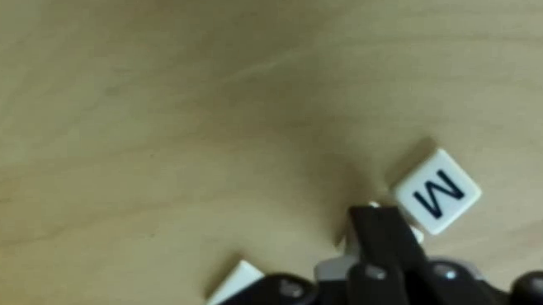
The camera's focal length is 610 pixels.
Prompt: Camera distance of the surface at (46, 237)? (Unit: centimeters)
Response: 17.2cm from the camera.

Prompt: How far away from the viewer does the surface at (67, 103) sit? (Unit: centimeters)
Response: About 16.2cm from the camera.

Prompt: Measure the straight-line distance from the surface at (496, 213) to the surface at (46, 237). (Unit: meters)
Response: They're about 0.130m apart.

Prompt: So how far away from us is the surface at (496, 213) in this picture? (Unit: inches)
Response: That's 7.0in.

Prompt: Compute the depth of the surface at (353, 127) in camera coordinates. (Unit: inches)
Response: 6.6in, roughly.

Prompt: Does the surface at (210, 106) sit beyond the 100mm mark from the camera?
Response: Yes.

